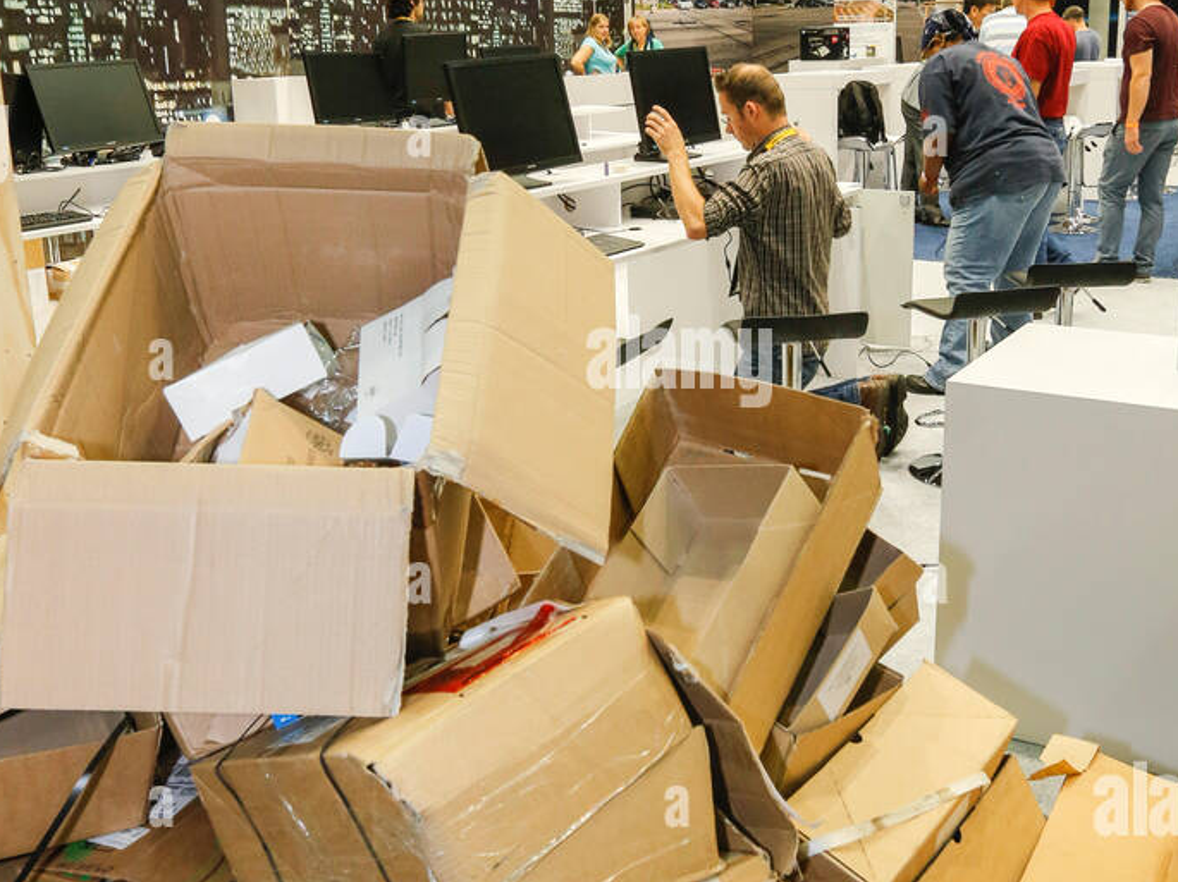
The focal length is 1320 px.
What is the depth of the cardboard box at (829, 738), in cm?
172.9
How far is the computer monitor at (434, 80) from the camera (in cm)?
478.9
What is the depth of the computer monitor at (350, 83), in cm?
470.3
